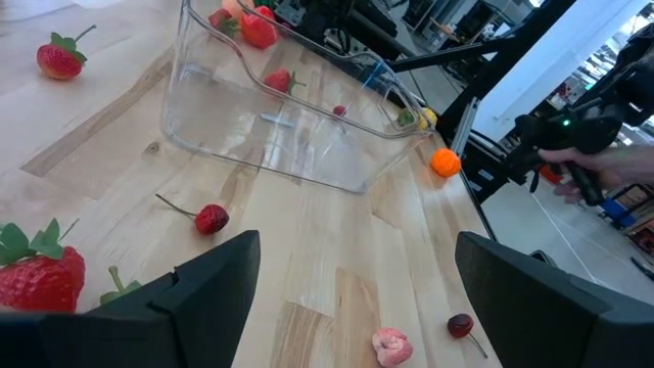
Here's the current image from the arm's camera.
### Say how far the tool tip is from the strawberry @ [59, 59].
235 mm.

